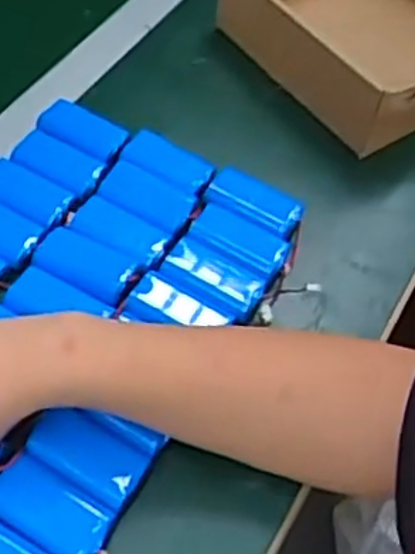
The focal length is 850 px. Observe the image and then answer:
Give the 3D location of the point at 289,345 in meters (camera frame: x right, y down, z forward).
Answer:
(0.047, 0.038, 0.493)

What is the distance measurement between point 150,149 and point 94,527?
0.913 ft

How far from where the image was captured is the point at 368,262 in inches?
23.98

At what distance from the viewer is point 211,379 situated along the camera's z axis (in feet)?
1.561

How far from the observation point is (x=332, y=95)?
2.115 ft

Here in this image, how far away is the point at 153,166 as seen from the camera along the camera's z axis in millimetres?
620

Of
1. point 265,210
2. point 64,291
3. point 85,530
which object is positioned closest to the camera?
point 85,530

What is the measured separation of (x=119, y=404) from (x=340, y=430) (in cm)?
12.5

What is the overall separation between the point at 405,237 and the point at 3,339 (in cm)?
31.2

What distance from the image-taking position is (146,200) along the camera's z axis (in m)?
0.600

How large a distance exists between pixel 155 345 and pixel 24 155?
0.215m

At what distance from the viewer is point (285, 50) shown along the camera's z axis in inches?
25.64

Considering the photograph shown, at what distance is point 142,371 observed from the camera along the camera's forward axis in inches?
18.42

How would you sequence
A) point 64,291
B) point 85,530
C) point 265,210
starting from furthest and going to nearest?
point 265,210 > point 64,291 > point 85,530

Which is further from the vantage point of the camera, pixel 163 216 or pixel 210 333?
pixel 163 216

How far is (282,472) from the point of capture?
49.3cm

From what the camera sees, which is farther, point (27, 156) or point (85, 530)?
point (27, 156)

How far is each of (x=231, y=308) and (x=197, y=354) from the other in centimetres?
9.4

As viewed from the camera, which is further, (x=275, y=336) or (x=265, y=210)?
(x=265, y=210)

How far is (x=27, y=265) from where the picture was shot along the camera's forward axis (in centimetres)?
56.2

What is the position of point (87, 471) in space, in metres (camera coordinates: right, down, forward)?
(-0.068, 0.109, 0.489)

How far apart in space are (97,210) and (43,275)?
0.218ft

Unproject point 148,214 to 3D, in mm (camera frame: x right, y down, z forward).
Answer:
(-42, -44, 595)
